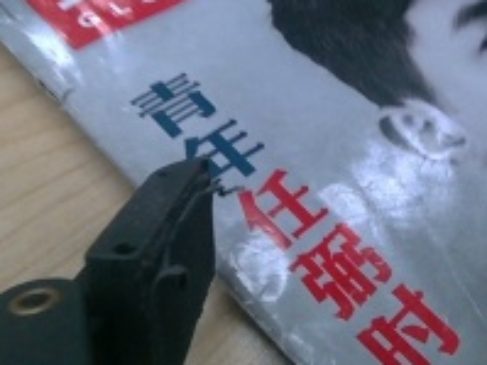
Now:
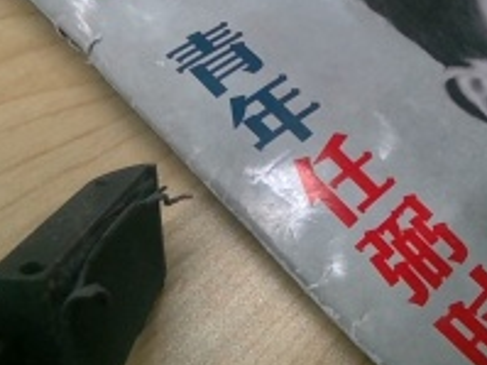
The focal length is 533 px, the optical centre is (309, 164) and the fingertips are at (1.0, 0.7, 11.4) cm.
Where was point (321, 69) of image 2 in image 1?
[268, 115]
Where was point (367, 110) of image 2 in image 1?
[306, 150]
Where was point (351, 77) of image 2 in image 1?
[293, 121]
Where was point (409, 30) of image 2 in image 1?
[348, 78]
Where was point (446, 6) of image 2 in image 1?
[381, 57]
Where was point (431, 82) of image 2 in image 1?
[366, 122]
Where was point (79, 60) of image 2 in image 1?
[55, 107]
